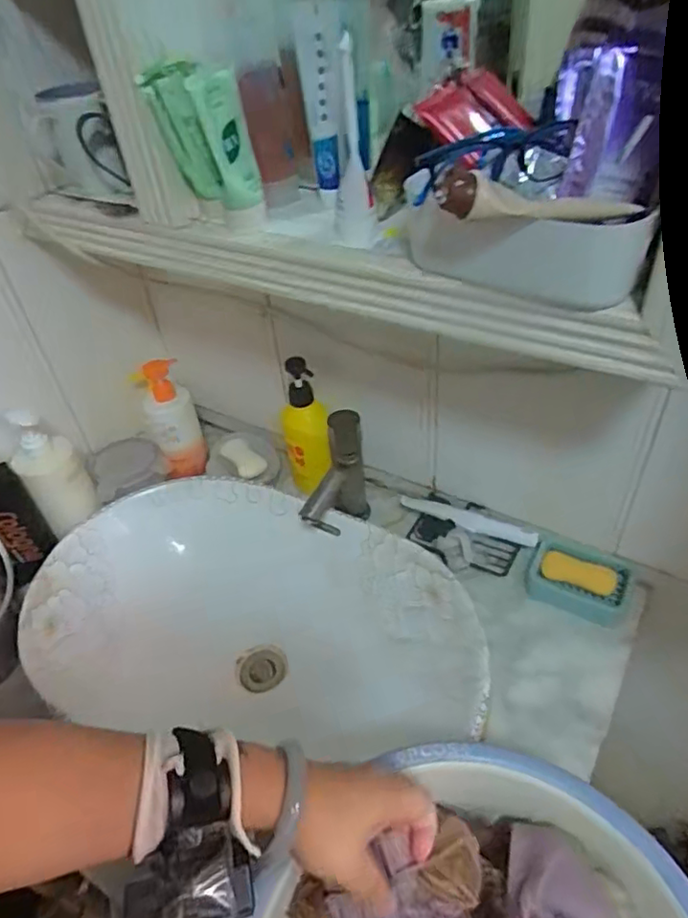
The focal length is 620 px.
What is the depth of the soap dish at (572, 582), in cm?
78.1
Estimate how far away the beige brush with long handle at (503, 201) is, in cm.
40.0
